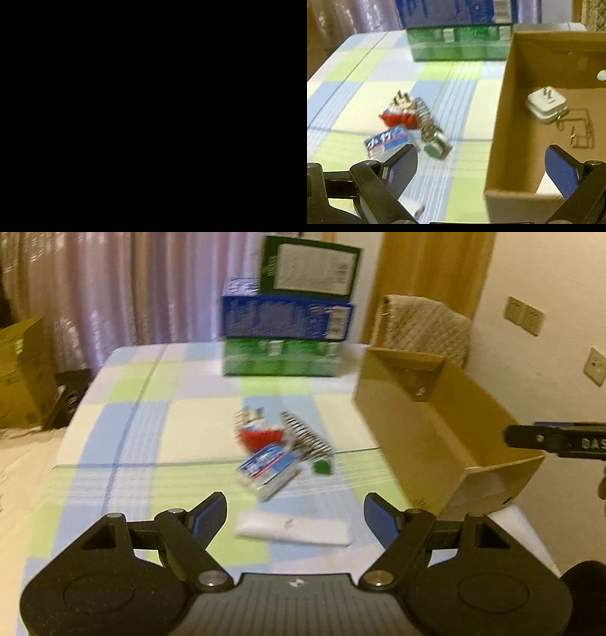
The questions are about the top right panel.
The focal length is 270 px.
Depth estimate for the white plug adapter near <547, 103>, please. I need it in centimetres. Maybe 46.4 centimetres.
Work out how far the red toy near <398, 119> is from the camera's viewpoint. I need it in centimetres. I'd say 47.3 centimetres.
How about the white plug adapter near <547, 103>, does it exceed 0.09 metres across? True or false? False
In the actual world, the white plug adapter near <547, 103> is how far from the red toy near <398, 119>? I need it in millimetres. Best guess: 269 millimetres.
